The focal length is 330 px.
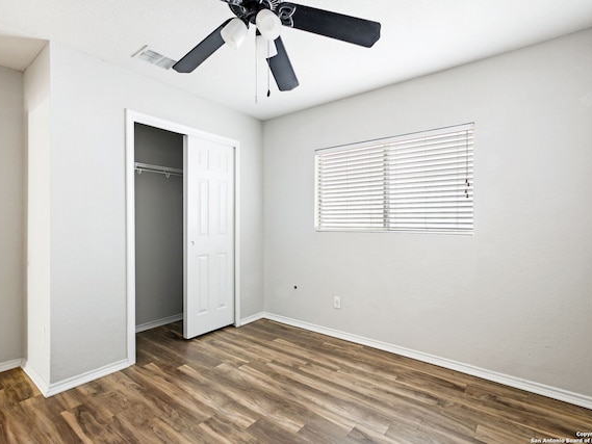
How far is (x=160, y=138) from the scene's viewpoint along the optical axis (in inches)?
152

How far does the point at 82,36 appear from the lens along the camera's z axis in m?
2.29

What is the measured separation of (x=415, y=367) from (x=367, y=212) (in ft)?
4.78

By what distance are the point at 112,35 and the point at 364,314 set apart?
3.15 meters

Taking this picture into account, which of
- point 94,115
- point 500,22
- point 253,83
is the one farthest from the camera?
point 253,83

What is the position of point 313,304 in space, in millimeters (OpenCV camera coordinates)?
(196, 923, 3727)

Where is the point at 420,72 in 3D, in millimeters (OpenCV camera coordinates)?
(1065, -1281, 2864)

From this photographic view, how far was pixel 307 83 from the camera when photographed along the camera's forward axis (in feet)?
10.1

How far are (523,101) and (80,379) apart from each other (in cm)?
390

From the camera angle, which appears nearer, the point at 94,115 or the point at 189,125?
the point at 94,115

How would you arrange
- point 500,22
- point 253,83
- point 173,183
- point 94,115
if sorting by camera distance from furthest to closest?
point 173,183 > point 253,83 > point 94,115 > point 500,22

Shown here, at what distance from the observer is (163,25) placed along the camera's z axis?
217cm

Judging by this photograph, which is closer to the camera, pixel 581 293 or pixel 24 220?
pixel 581 293

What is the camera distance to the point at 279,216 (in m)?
4.03

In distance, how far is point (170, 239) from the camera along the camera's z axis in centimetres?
403

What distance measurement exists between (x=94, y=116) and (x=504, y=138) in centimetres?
318

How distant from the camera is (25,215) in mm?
2709

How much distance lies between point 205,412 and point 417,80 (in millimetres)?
3118

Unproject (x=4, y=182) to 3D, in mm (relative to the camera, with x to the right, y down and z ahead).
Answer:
(-2395, -325, 2660)

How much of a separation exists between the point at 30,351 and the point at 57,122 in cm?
185

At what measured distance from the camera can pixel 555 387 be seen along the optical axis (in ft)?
7.76

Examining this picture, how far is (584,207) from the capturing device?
89.6 inches

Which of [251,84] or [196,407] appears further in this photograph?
[251,84]
